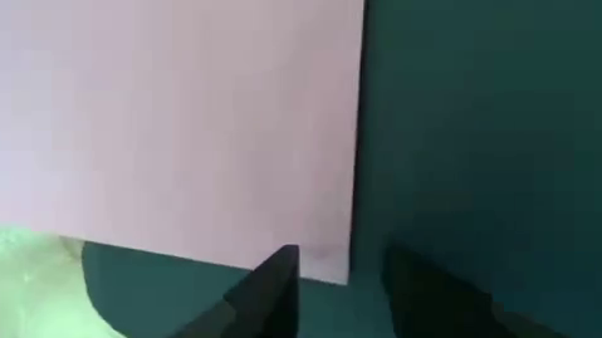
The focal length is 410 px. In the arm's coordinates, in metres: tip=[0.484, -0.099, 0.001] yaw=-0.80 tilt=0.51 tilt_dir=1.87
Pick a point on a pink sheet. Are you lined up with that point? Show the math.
Pink sheet: at (135, 96)
Where the gripper would land: (354, 263)
Gap right in the image ~ -0.078 m
Gap up in the image ~ 0.048 m
Image right, in the arm's axes = (cos(yaw), sin(yaw)) = (cos(-0.80), sin(-0.80)) = (0.697, -0.717)
Image up, in the arm's axes = (-sin(yaw), cos(yaw)) = (0.717, 0.697)
Move = gap right * image right + gap up * image up = -0.078 * (0.697, -0.717) + 0.048 * (0.717, 0.697) = (-0.020, 0.089) m
Goal = tip + move = (0.484, -0.099) + (-0.020, 0.089) = (0.464, -0.010) m
Length of the move = sqrt((-0.020)**2 + 0.089**2) = 0.091 m
Lined up (within 0.02 m)? 0.091 >= 0.02, so no
